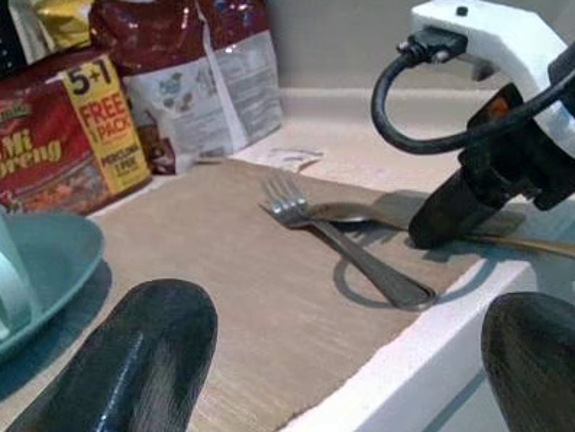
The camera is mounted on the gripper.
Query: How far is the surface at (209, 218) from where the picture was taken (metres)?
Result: Somewhere near 0.450 metres.
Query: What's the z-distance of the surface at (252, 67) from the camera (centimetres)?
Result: Estimated at 60.0 centimetres.
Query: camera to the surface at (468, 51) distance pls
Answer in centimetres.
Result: About 27.3 centimetres.
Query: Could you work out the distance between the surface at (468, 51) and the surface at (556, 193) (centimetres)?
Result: It's about 7.9 centimetres.
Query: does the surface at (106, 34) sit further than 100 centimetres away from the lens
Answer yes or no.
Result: No
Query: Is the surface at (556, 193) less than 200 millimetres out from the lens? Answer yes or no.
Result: No
